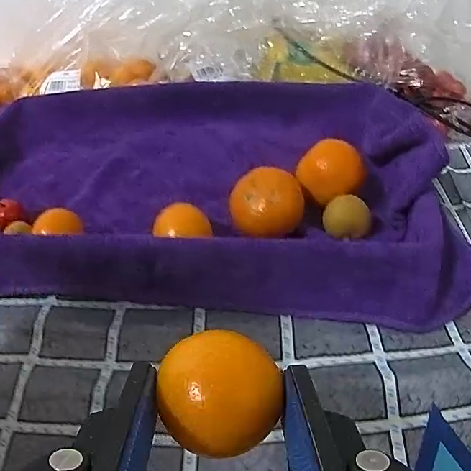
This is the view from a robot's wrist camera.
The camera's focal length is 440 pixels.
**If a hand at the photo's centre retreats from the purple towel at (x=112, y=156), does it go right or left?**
right

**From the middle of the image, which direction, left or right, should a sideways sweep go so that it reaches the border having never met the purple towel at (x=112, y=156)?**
right

